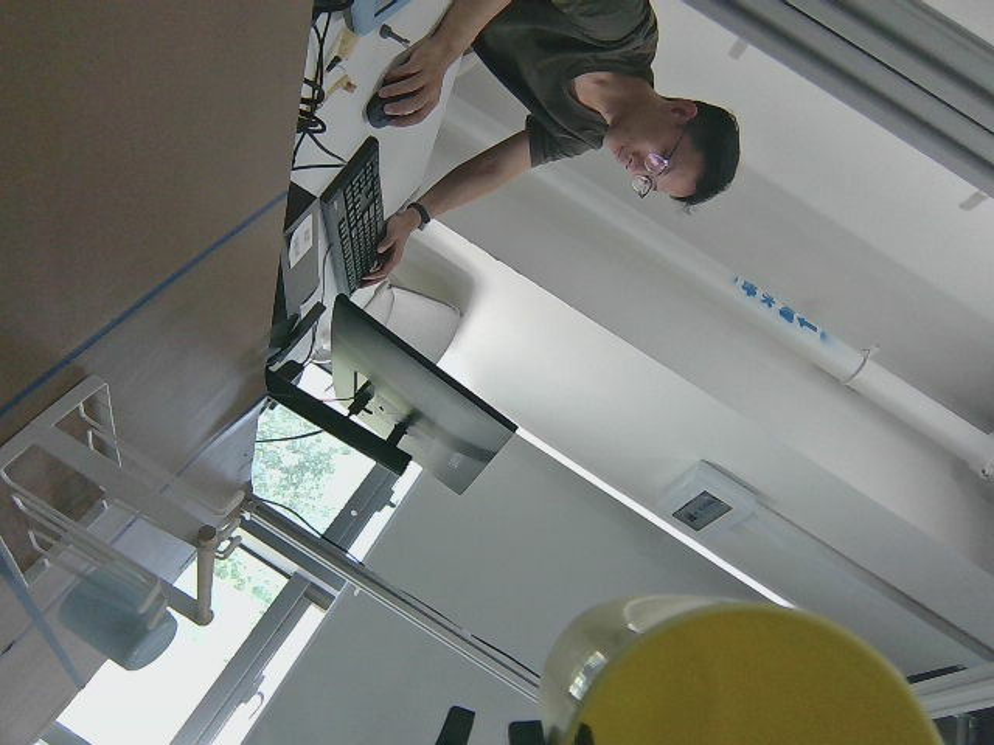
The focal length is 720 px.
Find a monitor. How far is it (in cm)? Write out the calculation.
Position in the image: (426, 415)
Opposite edges: (331, 344), (489, 462)
Size in pixels = sqrt((489 - 331)^2 + (462 - 344)^2) = 197 px
Real size ≈ 31.5 cm
Distance from the camera = focal length * real size / size in pixels = 720 * 31.5 / 197 = 115.1 cm
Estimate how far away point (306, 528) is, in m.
1.363
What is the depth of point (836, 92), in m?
0.439
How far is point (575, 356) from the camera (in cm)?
252.6
